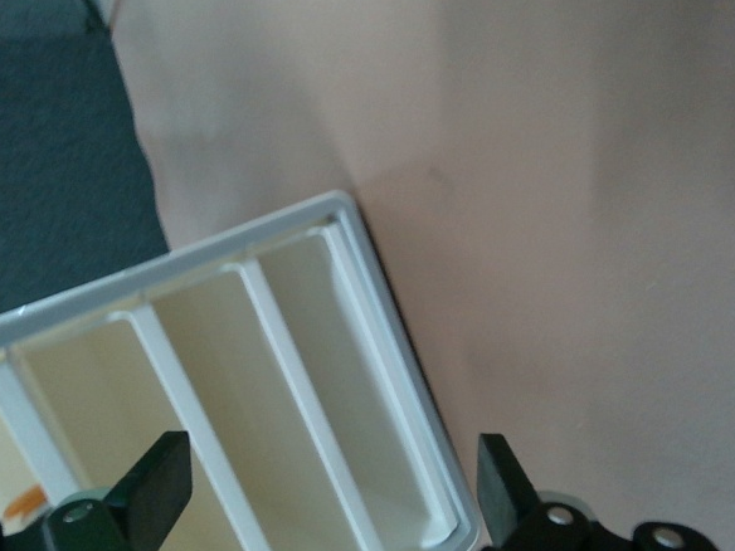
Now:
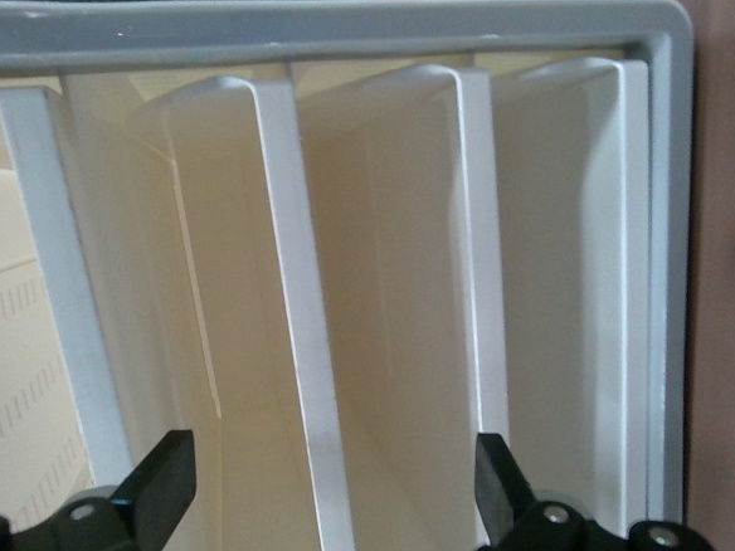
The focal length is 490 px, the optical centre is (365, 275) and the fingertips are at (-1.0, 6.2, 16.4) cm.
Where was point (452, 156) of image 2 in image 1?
[251, 306]
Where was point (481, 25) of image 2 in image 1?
[244, 240]
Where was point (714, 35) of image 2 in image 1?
[364, 203]
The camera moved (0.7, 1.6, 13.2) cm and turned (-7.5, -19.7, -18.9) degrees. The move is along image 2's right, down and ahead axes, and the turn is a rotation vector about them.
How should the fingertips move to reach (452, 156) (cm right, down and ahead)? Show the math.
Match in image 1: (251, 306)
Lens distortion: small
Corrected for the turn = (251, 306) rotated by (7.5, 19.7, 18.9) degrees = (426, 232)
Shift in y = 232 - 156 = 76 px
Pixels from centre = 232 - 275 = -43 px
Depth = (focal length × move down - pixels from centre × move ahead) / shift = (490 × 1.6 - (-43) × 13.2) / 76 = (784 - (-567.6)) / 76 = 1351.6 / 76 = 17.8 cm
Right of the camera = (x - centre x) × depth / focal length = (452 - 365) × 17.8 / 490 = 3.2 cm
Down from the camera = (y - centre y) × depth / focal length = (156 - 275) × 17.8 / 490 = -4.3 cm
From the fingertips = (right, down, depth) - fingertips = (3.2, -4.3, 17.8) - (-1.0, 6.2, 16.4) = (4.2, -10.5, 1.4) cm
Between the fingers? no
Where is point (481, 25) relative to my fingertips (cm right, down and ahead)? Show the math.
Match in image 1: (244, 240)
Lens distortion: small
Corrected for the turn = (244, 240) rotated by (7.5, 19.7, 18.9) degrees = (440, 167)
Shift in y = 167 - 25 = 142 px
Pixels from centre = 167 - 275 = -108 px
Depth = (focal length × move down - pixels from centre × move ahead) / shift = (490 × 1.6 - (-108) × 13.2) / 142 = (784 - (-1425.6)) / 142 = 2209.6 / 142 = 15.6 cm
Right of the camera = (x - centre x) × depth / focal length = (481 - 365) × 15.6 / 490 = 3.7 cm
Down from the camera = (y - centre y) × depth / focal length = (25 - 275) × 15.6 / 490 = -8.0 cm
From the fingertips = (right, down, depth) - fingertips = (3.7, -8.0, 15.6) - (-1.0, 6.2, 16.4) = (4.7, -14.2, -0.8) cm
Between the fingers? no
